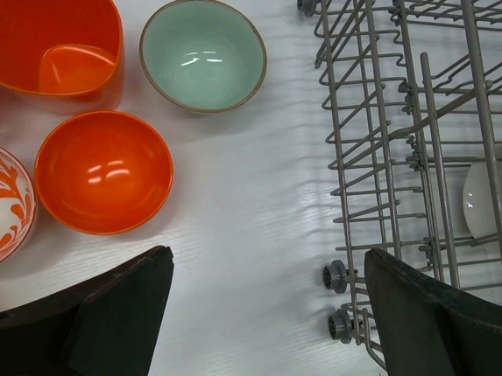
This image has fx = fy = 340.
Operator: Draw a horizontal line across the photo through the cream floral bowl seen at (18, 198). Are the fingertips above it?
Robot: No
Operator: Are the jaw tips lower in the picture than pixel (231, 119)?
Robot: Yes
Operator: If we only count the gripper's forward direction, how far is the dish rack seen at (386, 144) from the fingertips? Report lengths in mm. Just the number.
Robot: 118
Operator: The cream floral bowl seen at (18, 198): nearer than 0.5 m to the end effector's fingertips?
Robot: Yes
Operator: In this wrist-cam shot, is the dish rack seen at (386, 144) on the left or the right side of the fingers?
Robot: right
